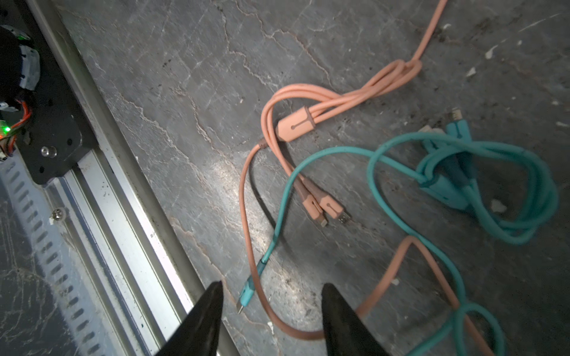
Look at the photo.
[INFO] the teal plug at pixel column 247, row 295 vert. offset from the tool axis, wrist cam (millimeters): 44 down
[INFO] sideways move to the teal plug at pixel column 247, row 295 (millimeters): 20 left
[INFO] forward distance from fingertips along the gripper's axis to the teal plug at pixel column 247, row 295 (millimeters): 29
